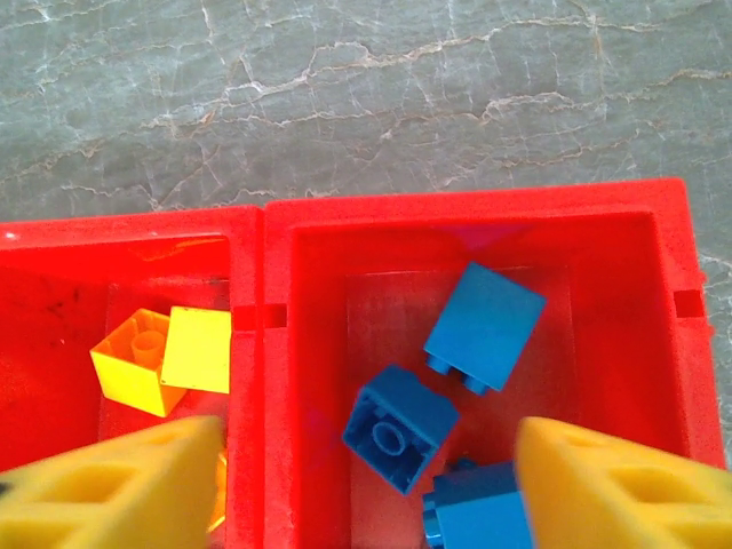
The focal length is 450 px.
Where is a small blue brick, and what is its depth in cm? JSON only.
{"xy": [474, 509], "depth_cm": 12.5}
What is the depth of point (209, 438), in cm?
8.8
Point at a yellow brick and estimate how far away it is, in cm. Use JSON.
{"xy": [197, 360], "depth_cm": 17.7}
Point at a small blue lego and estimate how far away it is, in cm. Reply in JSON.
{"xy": [400, 423], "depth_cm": 15.3}
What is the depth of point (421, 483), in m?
0.187
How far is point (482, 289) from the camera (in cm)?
16.6
